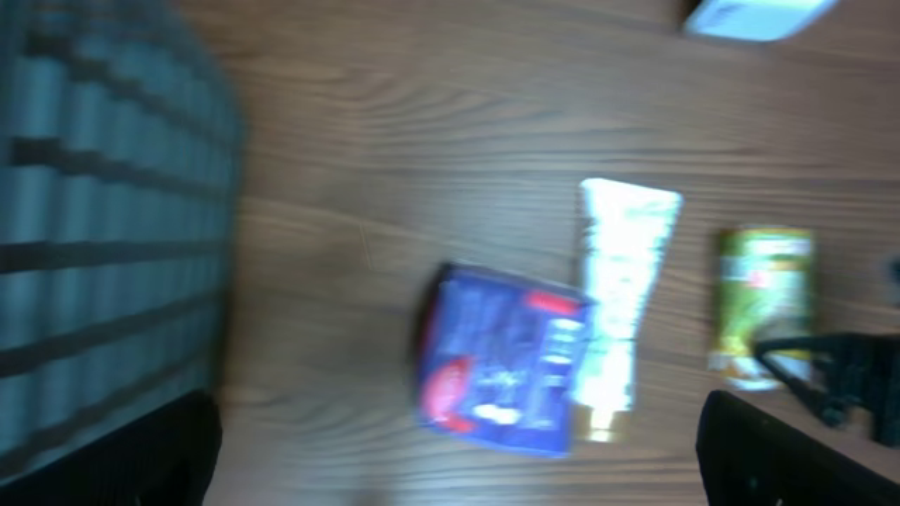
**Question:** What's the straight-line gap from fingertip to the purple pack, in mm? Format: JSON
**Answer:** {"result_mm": 251}

